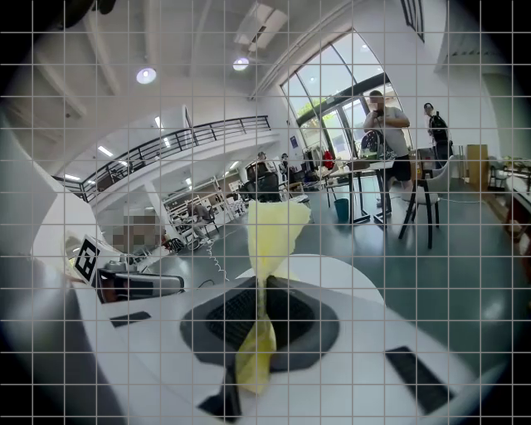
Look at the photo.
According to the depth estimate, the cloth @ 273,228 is 0.11m from the camera.
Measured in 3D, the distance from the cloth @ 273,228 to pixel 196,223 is 3.55m.
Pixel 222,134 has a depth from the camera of 4.12m.
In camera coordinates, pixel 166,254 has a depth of 3.34m.
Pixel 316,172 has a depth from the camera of 4.36m.
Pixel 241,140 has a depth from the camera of 4.24m.
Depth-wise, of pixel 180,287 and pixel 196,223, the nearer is pixel 180,287.
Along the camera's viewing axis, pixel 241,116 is 4.42m out.
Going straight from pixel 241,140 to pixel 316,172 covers 3.07m.
